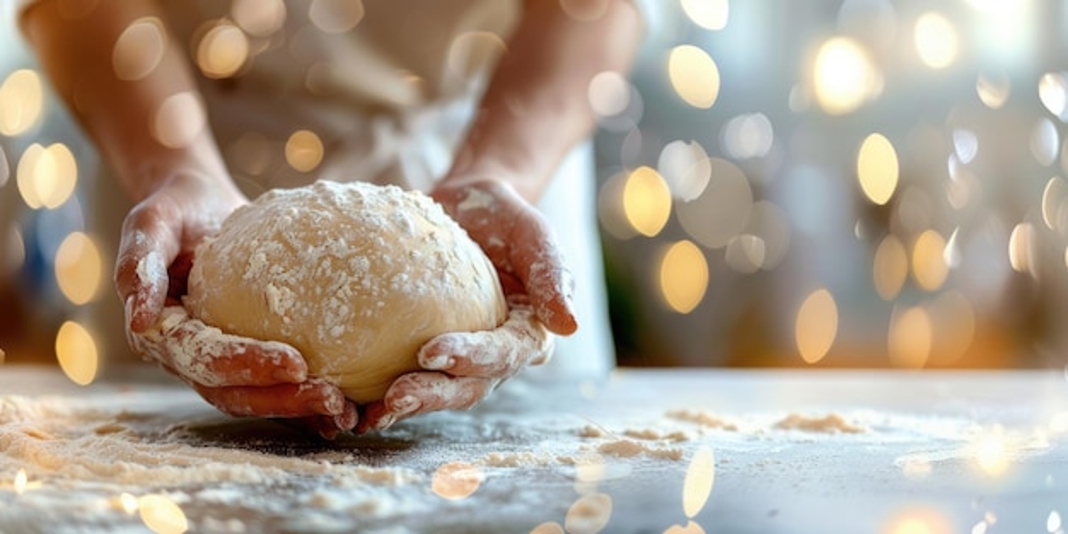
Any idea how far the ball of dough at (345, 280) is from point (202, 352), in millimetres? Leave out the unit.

80

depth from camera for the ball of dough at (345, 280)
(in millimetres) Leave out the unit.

857

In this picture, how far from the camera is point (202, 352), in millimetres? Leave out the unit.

838

